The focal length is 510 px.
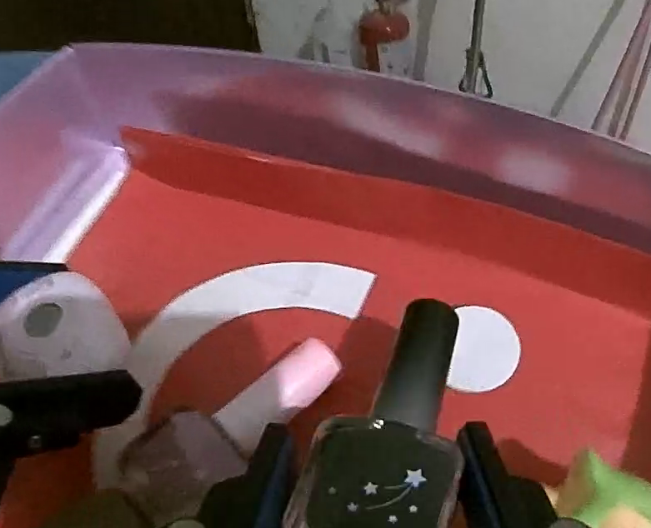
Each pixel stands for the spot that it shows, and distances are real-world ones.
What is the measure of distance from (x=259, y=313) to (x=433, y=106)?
96mm

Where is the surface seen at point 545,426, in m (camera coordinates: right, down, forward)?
(0.070, 0.052, 0.147)

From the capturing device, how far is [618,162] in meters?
0.134

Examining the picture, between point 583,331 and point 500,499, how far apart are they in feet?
0.331

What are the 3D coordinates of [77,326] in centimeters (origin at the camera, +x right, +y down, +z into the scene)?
(-7.5, 1.7, 14.0)

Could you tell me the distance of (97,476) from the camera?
0.156m

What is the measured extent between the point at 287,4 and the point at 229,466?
1441 mm

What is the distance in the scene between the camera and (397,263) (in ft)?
0.625

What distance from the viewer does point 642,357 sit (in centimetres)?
15.1

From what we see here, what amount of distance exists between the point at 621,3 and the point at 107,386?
119.0 centimetres

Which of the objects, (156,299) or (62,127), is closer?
(156,299)

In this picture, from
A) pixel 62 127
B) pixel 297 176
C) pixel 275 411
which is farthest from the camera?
pixel 62 127

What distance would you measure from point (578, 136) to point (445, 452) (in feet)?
0.328

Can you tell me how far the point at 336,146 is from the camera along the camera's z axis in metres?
0.187

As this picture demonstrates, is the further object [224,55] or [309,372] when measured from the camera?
[224,55]

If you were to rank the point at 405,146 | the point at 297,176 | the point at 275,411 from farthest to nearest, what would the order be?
1. the point at 297,176
2. the point at 405,146
3. the point at 275,411

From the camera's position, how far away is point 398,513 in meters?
0.094

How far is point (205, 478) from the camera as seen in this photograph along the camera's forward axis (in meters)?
0.134

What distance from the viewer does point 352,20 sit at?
1.236 m

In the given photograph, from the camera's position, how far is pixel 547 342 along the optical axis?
16.2cm

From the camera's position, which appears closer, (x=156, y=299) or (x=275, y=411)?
(x=275, y=411)

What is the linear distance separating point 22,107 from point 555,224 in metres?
0.230

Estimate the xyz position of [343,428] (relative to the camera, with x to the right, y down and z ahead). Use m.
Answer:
(0.004, 0.036, 0.109)
